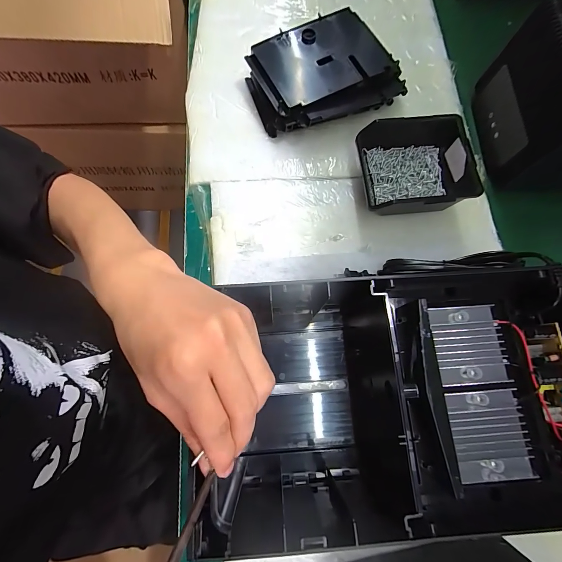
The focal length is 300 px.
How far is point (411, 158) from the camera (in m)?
0.37
